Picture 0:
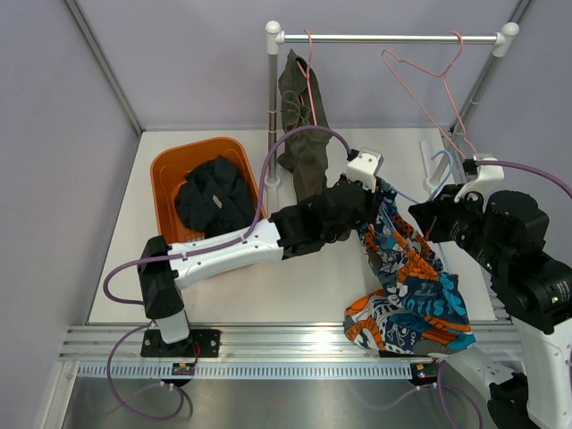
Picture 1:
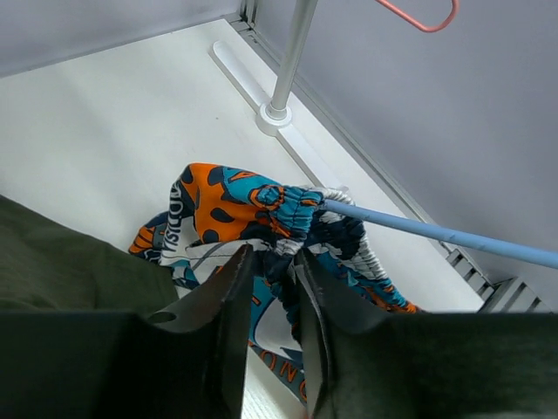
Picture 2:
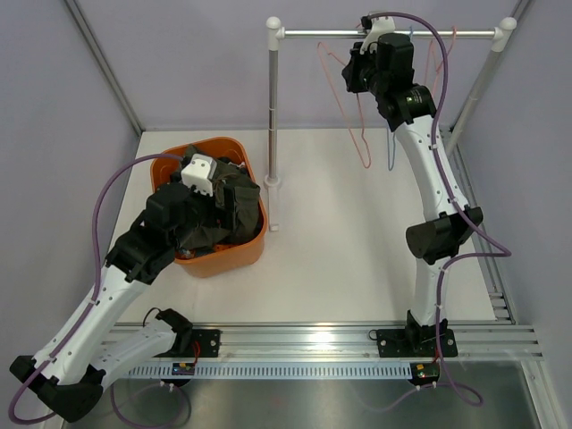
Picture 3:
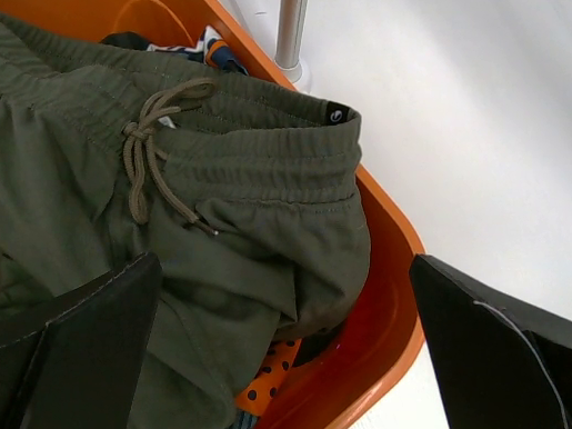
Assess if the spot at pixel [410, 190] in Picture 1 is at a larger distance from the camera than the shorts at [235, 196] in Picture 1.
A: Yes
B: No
A: Yes
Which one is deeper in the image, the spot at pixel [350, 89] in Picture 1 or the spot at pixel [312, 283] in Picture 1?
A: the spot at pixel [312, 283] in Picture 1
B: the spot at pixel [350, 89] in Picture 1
B: the spot at pixel [350, 89] in Picture 1
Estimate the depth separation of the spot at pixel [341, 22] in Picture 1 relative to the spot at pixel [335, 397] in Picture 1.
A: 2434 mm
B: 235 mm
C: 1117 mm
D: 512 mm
D: 512 mm
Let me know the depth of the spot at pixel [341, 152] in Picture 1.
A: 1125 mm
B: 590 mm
B: 590 mm
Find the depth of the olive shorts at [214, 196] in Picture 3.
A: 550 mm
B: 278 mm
B: 278 mm
